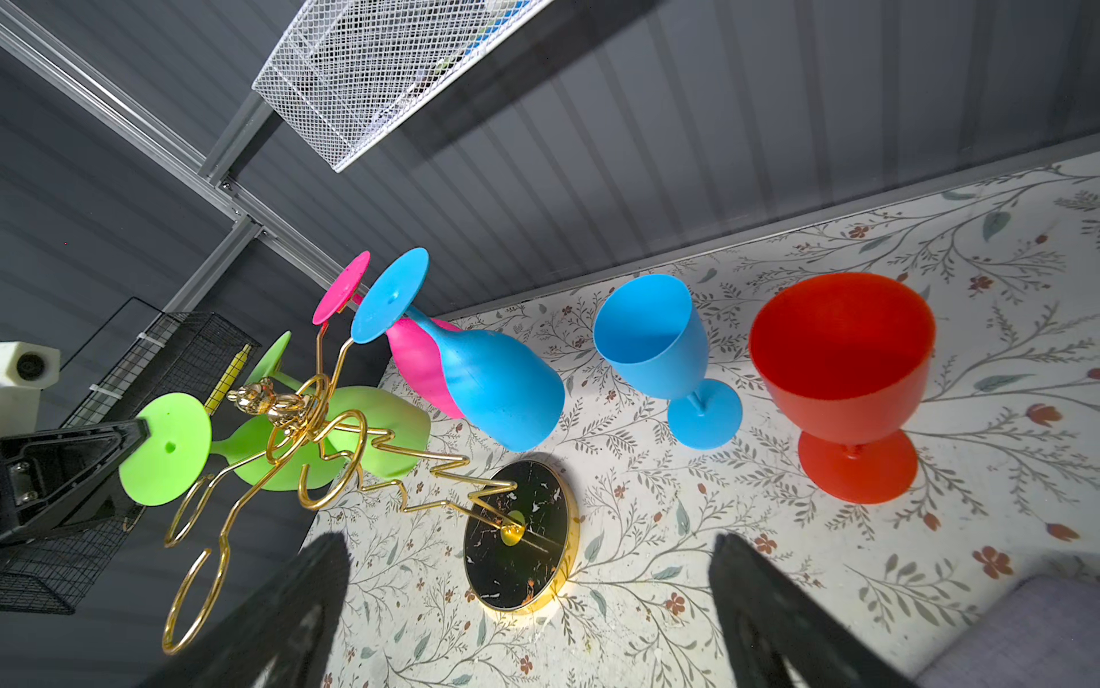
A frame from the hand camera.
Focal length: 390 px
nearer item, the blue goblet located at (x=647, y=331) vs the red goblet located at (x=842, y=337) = red goblet
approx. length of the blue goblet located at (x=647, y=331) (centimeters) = 18.3
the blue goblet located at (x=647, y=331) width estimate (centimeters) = 6.7
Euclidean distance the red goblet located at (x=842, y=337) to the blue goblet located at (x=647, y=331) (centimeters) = 14.5
